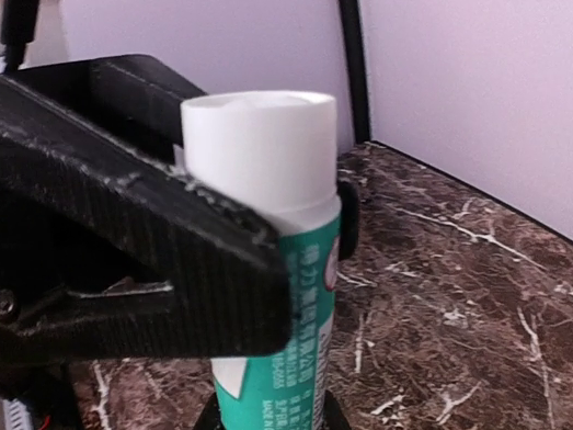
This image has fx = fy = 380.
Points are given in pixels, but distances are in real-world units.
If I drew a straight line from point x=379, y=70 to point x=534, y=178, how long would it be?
36.4 cm
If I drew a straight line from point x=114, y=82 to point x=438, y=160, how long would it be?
70.0 cm
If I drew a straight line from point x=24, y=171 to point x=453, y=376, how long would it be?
43.8 cm
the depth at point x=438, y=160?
69.1 cm
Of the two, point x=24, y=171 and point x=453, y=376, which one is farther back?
Point x=453, y=376
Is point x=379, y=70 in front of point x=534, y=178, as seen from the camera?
No
